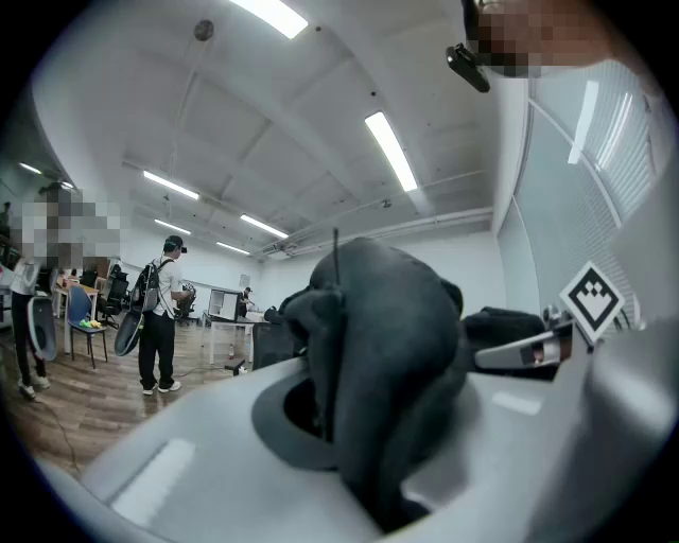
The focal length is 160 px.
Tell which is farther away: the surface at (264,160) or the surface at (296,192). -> surface at (296,192)
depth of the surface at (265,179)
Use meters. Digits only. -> 3.11
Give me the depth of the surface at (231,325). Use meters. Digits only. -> 2.25
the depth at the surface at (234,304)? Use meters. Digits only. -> 2.37
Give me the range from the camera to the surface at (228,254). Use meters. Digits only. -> 5.58
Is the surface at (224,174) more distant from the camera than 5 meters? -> No
